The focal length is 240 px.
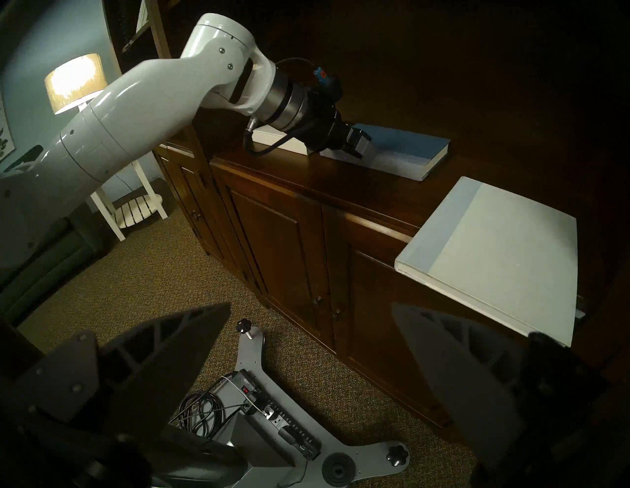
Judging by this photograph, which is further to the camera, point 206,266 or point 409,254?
point 206,266

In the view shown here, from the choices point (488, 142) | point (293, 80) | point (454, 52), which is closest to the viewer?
point (293, 80)

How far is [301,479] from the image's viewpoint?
0.577 m

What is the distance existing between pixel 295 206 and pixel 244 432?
26.84 inches

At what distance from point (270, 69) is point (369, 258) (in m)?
0.320

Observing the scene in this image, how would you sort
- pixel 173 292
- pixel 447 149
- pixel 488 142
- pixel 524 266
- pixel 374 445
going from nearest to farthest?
pixel 524 266
pixel 488 142
pixel 447 149
pixel 374 445
pixel 173 292

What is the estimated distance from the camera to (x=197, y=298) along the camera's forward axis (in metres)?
1.265

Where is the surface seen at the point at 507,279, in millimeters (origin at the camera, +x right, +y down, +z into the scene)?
(208, 39, 228)

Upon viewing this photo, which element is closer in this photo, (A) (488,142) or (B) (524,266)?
(B) (524,266)

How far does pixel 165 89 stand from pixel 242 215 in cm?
50.2

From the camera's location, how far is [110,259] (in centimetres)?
160.6

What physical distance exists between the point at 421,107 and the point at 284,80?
1.109 feet

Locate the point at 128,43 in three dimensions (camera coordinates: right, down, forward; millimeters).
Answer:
(-639, -694, 631)

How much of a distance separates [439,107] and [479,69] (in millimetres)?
109

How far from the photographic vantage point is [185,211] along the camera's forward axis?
47.49 inches

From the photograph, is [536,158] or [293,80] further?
[536,158]

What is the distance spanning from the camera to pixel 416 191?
40.2cm

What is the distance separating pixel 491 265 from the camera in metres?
0.243

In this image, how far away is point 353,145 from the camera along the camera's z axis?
0.370m

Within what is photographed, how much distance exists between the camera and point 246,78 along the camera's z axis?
284mm

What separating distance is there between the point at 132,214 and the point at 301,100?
2.167m

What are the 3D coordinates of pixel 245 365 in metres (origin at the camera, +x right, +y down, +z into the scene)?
(-0.250, 0.471, 0.881)

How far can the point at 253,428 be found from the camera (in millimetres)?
667
